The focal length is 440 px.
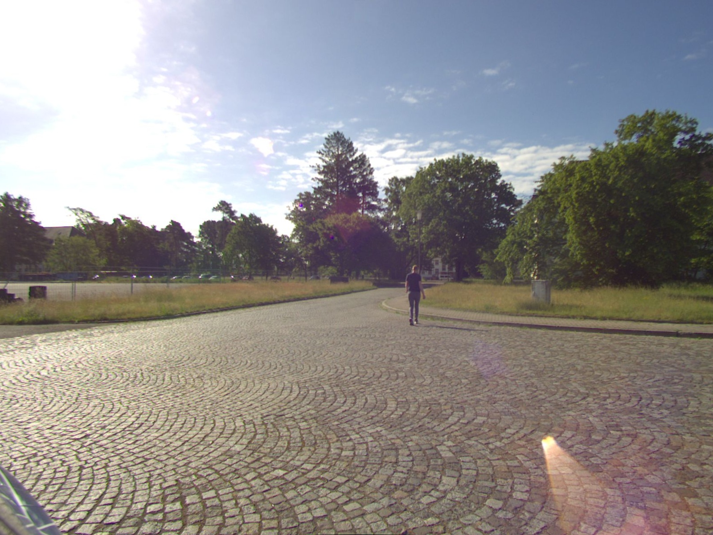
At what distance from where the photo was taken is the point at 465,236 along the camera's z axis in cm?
6286

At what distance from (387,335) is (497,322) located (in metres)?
5.10

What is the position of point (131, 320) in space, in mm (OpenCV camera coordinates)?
(-8237, 1902, 16415)

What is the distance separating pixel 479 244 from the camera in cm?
6339

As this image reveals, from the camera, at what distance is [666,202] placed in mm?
28439

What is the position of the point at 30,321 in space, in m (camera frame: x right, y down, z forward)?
(-11.15, 1.78, 15.36)

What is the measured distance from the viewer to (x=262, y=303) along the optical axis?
2601cm

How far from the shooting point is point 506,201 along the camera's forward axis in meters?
59.5

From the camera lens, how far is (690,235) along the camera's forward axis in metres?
27.2

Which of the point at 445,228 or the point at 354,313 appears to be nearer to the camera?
the point at 354,313

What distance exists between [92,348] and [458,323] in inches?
444

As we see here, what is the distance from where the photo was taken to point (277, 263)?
73339mm

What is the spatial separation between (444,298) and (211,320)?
11.2 m

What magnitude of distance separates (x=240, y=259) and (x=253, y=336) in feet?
221

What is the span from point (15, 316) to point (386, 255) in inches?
2338

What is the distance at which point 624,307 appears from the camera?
583 inches

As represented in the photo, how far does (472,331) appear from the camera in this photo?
13.1m

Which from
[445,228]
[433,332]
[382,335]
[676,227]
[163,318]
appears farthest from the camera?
[445,228]

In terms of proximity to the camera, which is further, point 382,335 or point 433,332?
point 433,332

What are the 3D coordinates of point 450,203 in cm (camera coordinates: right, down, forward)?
(1214, -796, 5699)

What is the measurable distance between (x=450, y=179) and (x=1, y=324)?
52552 mm

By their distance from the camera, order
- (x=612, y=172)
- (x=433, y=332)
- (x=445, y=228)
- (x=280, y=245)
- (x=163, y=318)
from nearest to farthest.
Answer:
(x=433, y=332)
(x=163, y=318)
(x=612, y=172)
(x=445, y=228)
(x=280, y=245)

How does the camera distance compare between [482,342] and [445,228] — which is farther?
[445,228]
